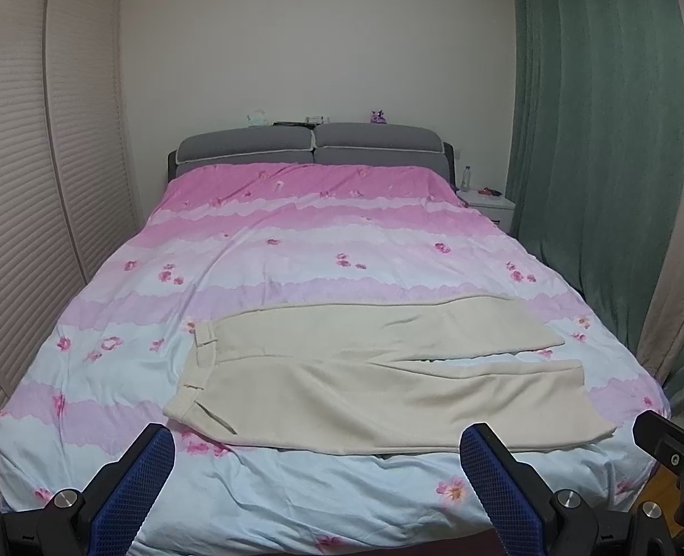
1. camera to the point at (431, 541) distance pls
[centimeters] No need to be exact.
44 centimetres
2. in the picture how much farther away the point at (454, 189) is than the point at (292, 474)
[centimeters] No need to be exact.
180 centimetres
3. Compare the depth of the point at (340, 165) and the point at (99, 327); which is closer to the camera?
the point at (99, 327)
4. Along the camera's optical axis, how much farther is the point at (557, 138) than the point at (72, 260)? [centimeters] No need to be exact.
29 centimetres
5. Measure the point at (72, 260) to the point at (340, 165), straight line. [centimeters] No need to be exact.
157 centimetres
